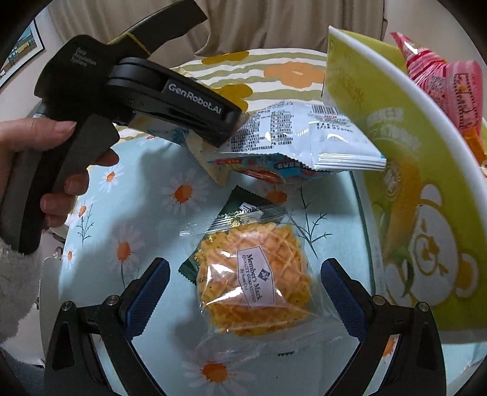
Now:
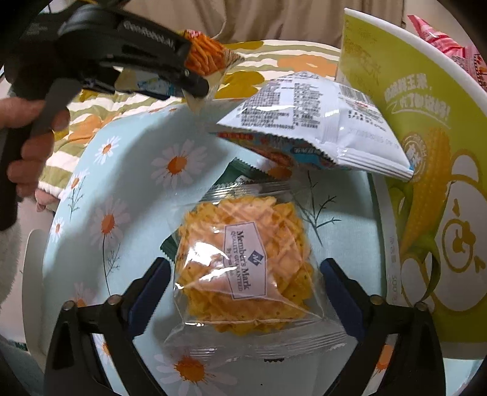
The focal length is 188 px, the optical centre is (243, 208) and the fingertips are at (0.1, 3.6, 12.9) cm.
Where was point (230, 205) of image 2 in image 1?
[238, 232]
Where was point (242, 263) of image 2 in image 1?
[254, 279]
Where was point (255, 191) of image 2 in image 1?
[257, 217]
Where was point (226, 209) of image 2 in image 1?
[236, 236]
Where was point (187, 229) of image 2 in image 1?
[204, 256]
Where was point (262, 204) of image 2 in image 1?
[265, 230]
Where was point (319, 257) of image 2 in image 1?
[315, 267]
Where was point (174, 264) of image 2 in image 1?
[194, 284]
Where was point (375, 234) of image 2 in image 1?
[363, 243]
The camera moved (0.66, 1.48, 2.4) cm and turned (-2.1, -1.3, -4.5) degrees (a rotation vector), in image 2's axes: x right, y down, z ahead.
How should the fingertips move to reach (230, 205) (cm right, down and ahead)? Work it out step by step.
In image 1: (238, 232)
Lens distortion: small
Corrected for the turn = (238, 232) rotated by (2.1, 1.3, 4.5) degrees = (241, 225)
Parallax in y = 225 - 205 = 20 px
Pixels from centre = 225 - 208 = 17 px
Depth = (focal length * move down - pixels from centre * move ahead) / parallax = (188 * 1.48 - 17 * 2.4) / 20 = (278.24 - 40.8) / 20 = 237.44 / 20 = 11.9 cm
Right of the camera = (x - centre x) * depth / focal length = (230 - 243) * 11.9 / 188 = -0.8 cm
Down from the camera = (y - centre y) * depth / focal length = (205 - 208) * 11.9 / 188 = -0.2 cm
Offset = (right, down, depth) - fingertips = (-0.8, -0.2, 11.9) - (0.1, 3.6, 12.9) = (-0.9, -3.8, -1.0) cm
Between the fingers? no
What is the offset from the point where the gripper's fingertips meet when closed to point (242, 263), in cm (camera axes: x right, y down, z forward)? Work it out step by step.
In image 1: (254, 279)
Lens distortion: small
Corrected for the turn = (254, 279) rotated by (2.1, 1.3, 4.5) degrees = (253, 272)
Parallax in x = 253 - 242 = 11 px
Pixels from centre = 253 - 243 = 10 px
Depth = (focal length * move right - pixels from centre * move ahead) / parallax = (188 * 0.66 - 10 * 2.4) / 11 = (124.08 - 24) / 11 = 100.08 / 11 = 9.1 cm
Right of the camera = (x - centre x) * depth / focal length = (242 - 243) * 9.1 / 188 = 0.0 cm
Down from the camera = (y - centre y) * depth / focal length = (263 - 208) * 9.1 / 188 = 2.7 cm
Offset = (right, down, depth) - fingertips = (0.0, 2.7, 9.1) - (0.1, 3.6, 12.9) = (-0.1, -0.9, -3.8) cm
Between the fingers? no
